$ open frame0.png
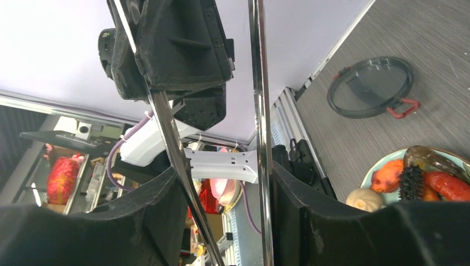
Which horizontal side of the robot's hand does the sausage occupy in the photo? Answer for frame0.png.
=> right
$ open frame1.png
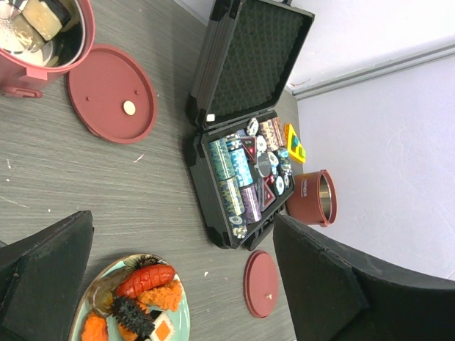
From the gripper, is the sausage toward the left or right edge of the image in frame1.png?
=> left
